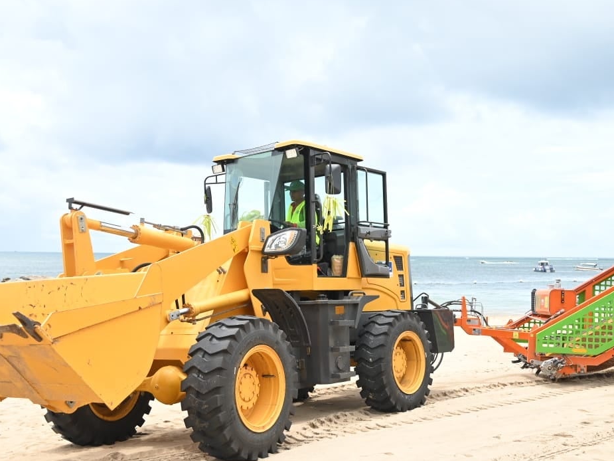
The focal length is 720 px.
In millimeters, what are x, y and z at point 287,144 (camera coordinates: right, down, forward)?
(-226, -979, 8216)

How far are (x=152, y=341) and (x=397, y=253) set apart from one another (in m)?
5.00

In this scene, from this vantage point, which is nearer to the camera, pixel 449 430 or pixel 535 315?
pixel 449 430

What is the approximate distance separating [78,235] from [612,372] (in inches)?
355

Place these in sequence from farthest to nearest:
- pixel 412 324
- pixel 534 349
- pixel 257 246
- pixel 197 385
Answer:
pixel 534 349 → pixel 412 324 → pixel 257 246 → pixel 197 385

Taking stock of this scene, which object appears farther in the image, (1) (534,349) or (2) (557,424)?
(1) (534,349)

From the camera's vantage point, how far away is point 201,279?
6.65 metres

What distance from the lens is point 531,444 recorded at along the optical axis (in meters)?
6.71

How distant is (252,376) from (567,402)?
4534 millimetres

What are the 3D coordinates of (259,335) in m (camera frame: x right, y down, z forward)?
(-0.42, 0.93, 6.41)

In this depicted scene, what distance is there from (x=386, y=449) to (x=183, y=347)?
6.87ft

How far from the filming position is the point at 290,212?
8300 millimetres

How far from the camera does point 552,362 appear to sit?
1084 cm

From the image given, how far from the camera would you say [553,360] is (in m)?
10.8

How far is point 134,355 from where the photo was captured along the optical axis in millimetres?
5510

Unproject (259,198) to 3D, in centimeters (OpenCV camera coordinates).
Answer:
(-55, -38, 846)

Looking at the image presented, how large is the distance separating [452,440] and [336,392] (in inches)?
145

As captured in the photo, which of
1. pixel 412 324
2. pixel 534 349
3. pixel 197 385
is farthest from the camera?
pixel 534 349

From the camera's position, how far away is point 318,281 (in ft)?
27.1

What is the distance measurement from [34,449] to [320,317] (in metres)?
3.18

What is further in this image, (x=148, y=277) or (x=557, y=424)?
(x=557, y=424)

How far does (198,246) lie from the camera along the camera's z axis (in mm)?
6532

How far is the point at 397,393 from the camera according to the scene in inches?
337
